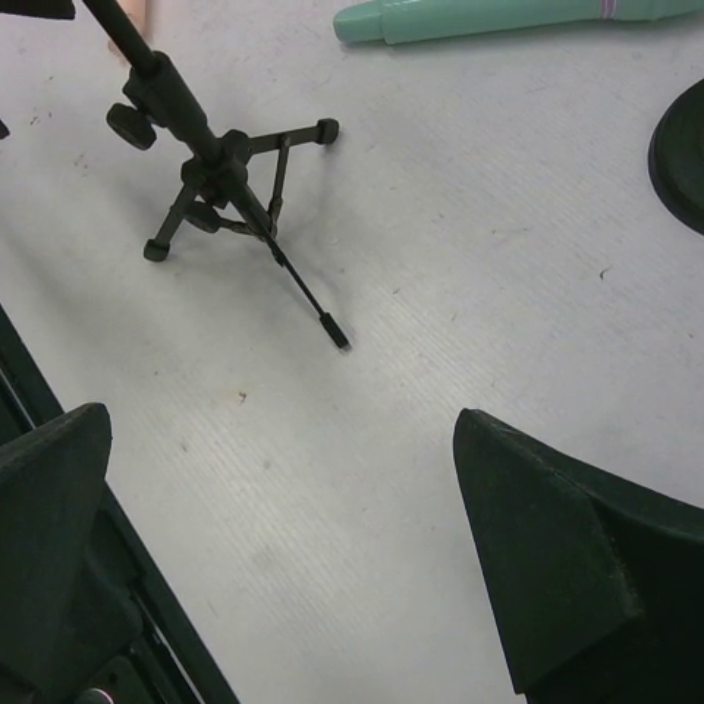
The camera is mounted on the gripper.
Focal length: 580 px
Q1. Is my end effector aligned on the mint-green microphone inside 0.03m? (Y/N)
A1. N

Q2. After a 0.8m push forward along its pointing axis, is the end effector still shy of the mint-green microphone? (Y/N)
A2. N

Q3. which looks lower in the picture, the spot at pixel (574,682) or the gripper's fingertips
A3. the spot at pixel (574,682)

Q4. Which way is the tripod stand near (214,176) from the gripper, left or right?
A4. left

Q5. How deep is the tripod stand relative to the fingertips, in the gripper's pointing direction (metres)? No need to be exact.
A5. approx. 0.18m

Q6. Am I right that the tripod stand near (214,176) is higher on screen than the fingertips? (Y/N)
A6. Y

